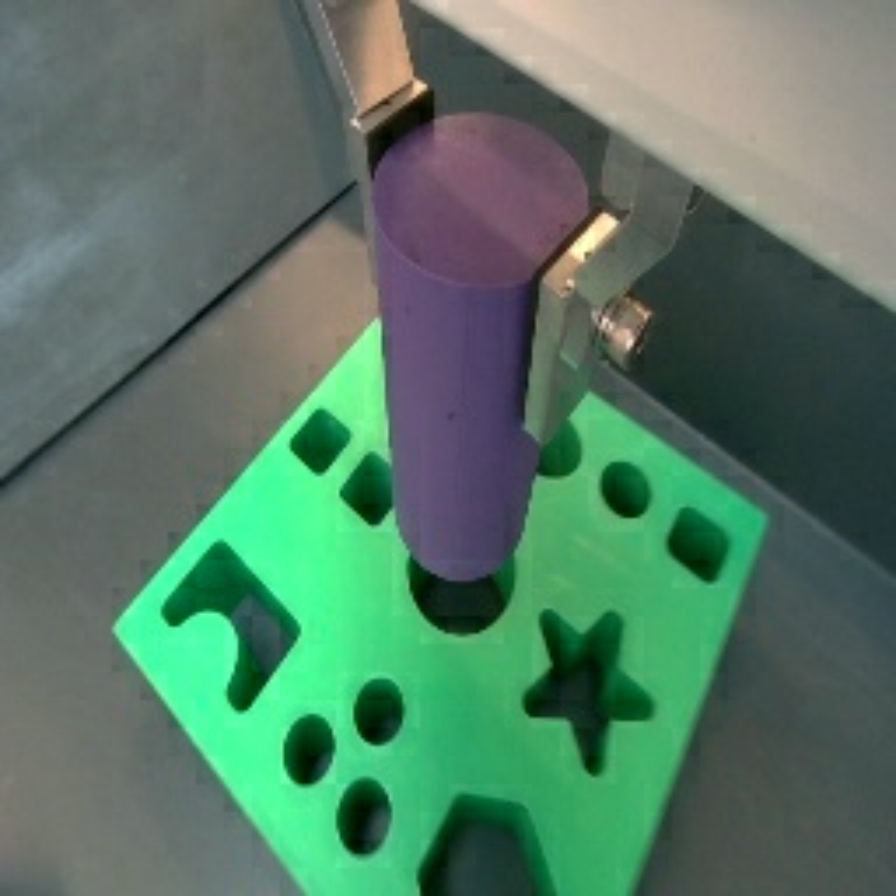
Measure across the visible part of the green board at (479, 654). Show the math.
Physical size: about 24.0 cm
Edge pixels: (183, 546), (692, 733)
Size in pixels = sqrt((692 - 183)^2 + (733 - 546)^2) = 542 px
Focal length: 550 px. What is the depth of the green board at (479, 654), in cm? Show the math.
Depth = focal length * physical size / size in pixels = 550 * 24.0 / 542 = 24.4 cm
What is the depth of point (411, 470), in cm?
15.7
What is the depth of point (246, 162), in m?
0.436
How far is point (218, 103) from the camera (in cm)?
42.5
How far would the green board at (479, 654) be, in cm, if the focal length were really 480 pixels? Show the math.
Depth = focal length * physical size / size in pixels = 480 * 24.0 / 542 = 21.3 cm
